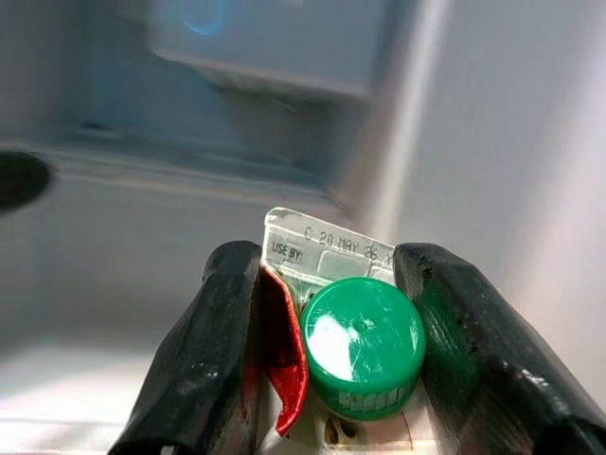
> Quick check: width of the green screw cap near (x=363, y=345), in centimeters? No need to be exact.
The green screw cap near (x=363, y=345) is approximately 2 centimeters in width.
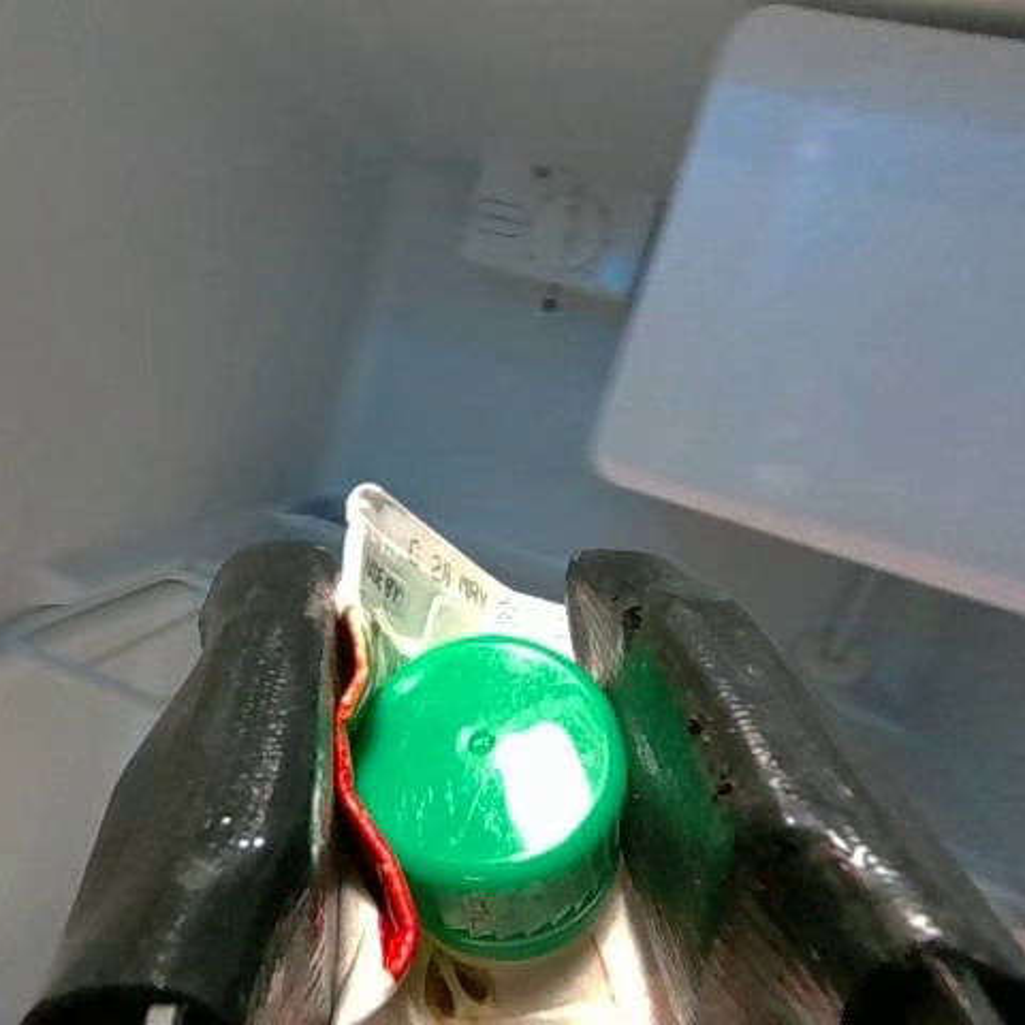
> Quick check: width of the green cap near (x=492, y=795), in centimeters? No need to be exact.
The green cap near (x=492, y=795) is approximately 2 centimeters in width.
